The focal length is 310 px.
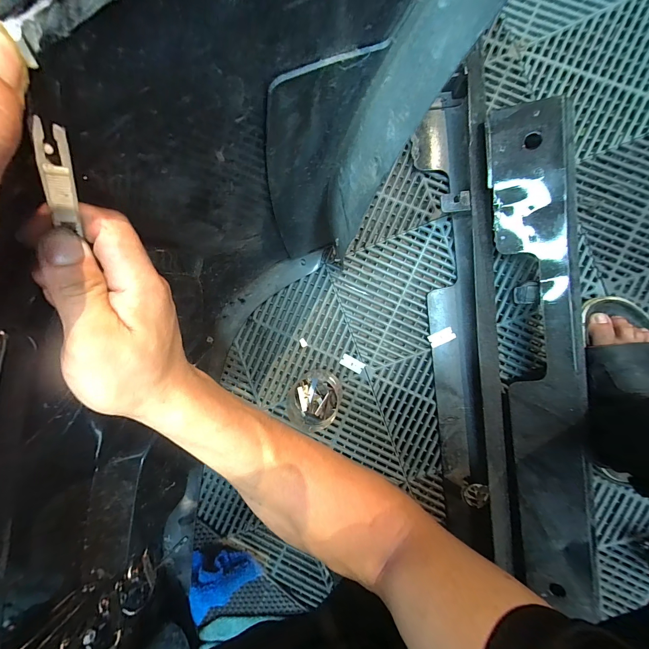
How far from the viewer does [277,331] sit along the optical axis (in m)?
0.536

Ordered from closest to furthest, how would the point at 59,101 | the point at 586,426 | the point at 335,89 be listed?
the point at 59,101, the point at 335,89, the point at 586,426

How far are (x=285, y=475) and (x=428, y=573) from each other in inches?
4.62

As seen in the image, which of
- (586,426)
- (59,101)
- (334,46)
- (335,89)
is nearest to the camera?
(59,101)

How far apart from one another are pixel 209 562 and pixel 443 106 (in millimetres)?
863

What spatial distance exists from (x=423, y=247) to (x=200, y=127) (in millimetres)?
397

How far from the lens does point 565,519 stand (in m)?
0.445

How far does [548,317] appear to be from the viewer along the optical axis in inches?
16.86

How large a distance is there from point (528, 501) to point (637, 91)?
25.24 inches

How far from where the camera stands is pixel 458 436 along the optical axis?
1.657ft

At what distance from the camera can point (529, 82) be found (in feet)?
1.567

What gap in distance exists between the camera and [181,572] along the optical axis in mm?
546

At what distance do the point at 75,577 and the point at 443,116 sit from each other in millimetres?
770

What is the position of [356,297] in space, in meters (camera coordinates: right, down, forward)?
(0.055, -0.045, 0.521)

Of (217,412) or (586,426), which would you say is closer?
(217,412)

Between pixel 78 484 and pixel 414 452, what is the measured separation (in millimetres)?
460

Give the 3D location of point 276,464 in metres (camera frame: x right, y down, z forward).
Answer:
(-0.036, 0.104, 0.229)

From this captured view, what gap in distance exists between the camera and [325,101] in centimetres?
19.7

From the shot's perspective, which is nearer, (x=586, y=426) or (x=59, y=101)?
(x=59, y=101)

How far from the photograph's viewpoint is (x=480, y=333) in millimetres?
462

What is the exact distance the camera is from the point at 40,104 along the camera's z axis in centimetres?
11.1

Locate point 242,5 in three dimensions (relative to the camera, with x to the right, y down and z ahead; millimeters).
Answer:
(-32, -125, 120)

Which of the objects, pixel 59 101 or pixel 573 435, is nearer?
pixel 59 101
